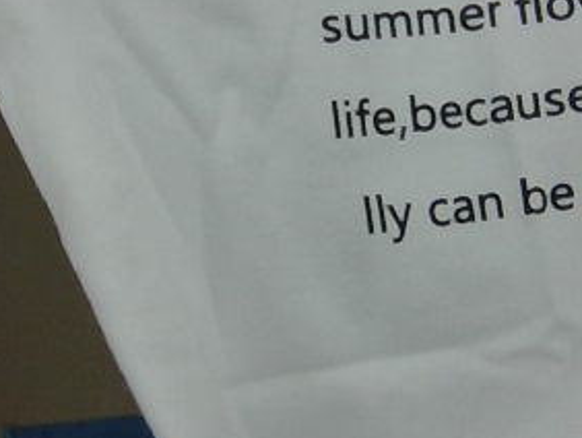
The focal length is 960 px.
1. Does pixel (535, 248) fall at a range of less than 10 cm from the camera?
No.
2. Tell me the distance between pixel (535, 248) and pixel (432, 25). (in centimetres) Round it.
6 cm.
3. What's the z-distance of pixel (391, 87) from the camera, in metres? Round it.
0.23 m.
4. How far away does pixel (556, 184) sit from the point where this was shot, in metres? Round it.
0.24 m.
